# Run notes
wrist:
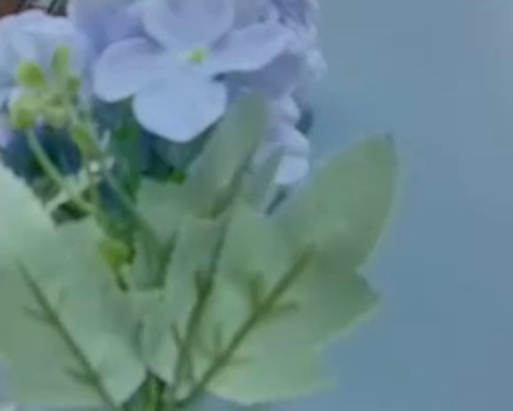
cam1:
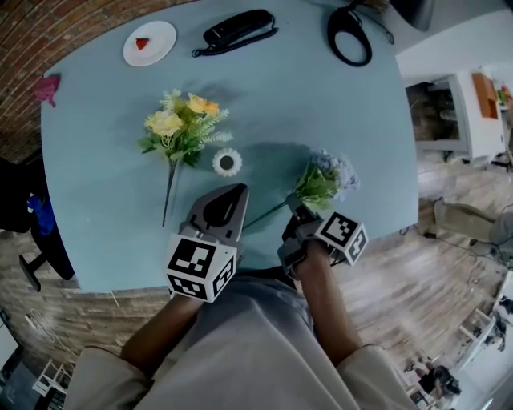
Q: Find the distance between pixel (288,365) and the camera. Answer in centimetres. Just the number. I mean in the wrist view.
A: 9.6
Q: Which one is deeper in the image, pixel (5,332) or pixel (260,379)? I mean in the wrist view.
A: pixel (260,379)
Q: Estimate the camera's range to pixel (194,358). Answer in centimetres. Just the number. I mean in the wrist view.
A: 8.7
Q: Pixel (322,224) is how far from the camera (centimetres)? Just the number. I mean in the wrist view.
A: 9.7
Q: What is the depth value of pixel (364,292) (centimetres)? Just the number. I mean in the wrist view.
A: 10.2
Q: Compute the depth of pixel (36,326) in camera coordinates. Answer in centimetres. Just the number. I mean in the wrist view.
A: 7.0
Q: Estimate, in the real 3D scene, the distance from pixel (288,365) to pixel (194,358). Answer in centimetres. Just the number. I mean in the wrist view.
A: 3.3
